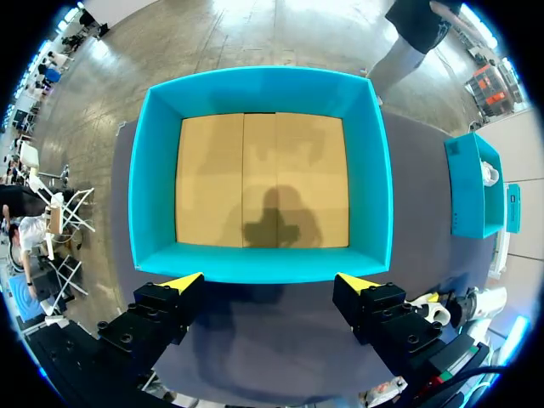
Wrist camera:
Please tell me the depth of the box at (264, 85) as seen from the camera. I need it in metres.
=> It's about 0.246 metres away.
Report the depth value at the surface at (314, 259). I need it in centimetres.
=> 27.0 centimetres, roughly.
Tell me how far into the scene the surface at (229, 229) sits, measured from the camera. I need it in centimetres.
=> Maybe 33.9 centimetres.
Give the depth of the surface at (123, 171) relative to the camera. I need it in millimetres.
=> 343 millimetres, roughly.
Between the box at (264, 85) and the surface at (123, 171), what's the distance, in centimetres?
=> 39.7 centimetres or so.
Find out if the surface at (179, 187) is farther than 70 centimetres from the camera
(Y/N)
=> N
